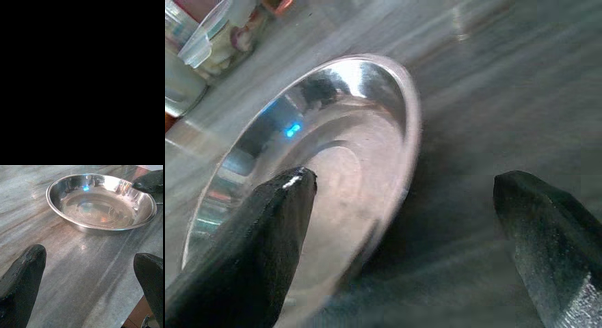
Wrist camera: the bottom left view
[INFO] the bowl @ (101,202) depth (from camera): 22.4 cm
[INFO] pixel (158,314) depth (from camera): 7.3 cm
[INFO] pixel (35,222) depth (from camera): 17.8 cm
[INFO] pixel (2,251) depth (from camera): 14.4 cm
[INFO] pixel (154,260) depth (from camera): 8.1 cm
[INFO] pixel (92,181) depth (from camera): 25.4 cm
